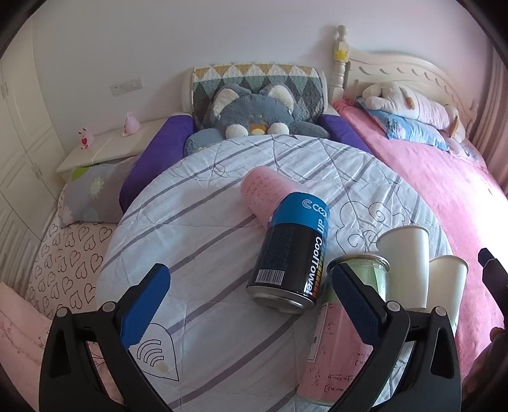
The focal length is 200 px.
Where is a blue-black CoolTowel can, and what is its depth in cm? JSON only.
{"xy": [292, 250], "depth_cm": 16.3}
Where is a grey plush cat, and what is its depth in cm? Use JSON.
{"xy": [250, 117], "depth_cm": 78.4}
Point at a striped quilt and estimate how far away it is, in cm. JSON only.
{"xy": [197, 202], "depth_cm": 28.0}
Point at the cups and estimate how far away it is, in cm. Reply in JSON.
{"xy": [405, 253], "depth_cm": 15.1}
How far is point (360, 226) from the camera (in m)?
0.246
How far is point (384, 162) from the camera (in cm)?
62.8
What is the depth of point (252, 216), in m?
0.262
